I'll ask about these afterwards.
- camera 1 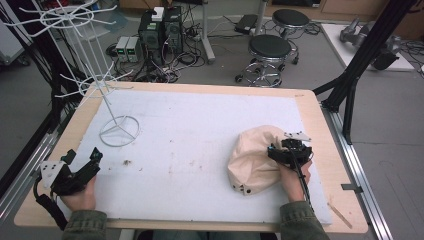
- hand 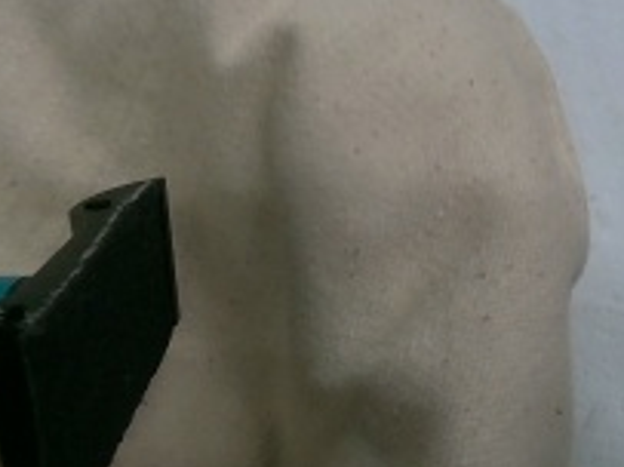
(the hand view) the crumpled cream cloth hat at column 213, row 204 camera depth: 101mm.
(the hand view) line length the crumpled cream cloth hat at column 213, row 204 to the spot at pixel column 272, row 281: 15mm.
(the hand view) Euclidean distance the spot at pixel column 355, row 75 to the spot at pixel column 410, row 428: 46mm.
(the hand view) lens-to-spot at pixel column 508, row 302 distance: 78mm.
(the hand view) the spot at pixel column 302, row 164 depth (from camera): 90mm.
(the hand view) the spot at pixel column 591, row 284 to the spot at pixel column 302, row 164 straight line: 74mm.
